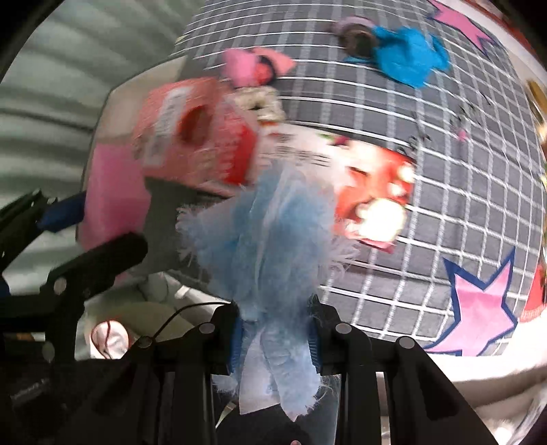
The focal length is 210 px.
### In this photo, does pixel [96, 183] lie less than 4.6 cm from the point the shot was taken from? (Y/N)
N

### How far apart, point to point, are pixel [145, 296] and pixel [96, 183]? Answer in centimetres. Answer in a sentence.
I'd say 129.4 cm.

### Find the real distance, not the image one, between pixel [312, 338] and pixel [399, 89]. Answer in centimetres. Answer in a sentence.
The distance is about 30.9 cm.

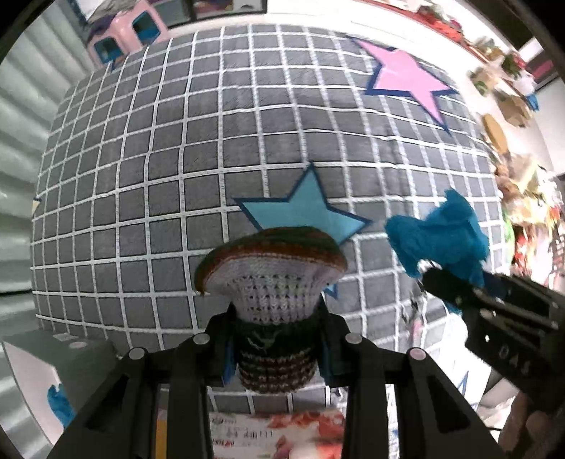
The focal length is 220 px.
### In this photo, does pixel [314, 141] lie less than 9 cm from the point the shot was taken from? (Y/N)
N

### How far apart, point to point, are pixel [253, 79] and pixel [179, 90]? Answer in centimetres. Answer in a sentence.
I'd say 8.9 cm.

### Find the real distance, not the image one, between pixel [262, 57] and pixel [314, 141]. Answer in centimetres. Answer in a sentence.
The distance is about 14.0 cm.

